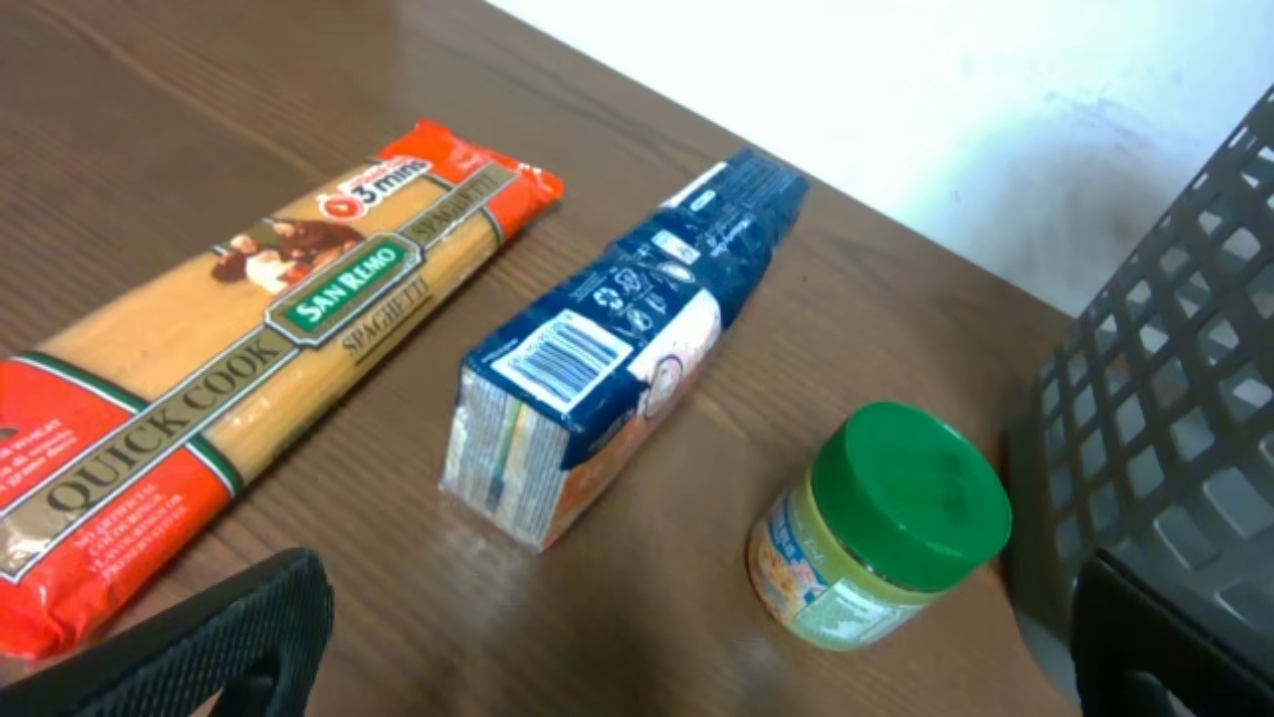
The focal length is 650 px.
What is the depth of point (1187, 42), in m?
0.428
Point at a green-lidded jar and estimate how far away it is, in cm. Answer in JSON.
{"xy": [872, 536], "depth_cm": 21.5}
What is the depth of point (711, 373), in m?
0.359
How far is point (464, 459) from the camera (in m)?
0.235
